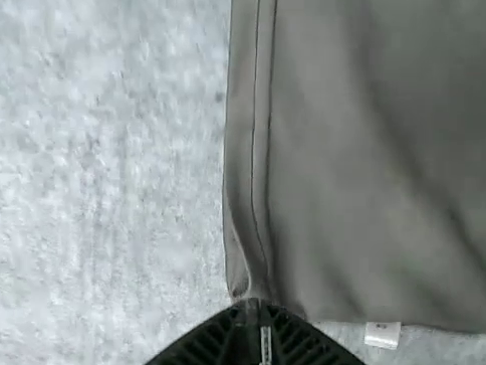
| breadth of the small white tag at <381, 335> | 1.7 centimeters |
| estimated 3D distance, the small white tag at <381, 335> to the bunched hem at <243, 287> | 7.1 centimeters |
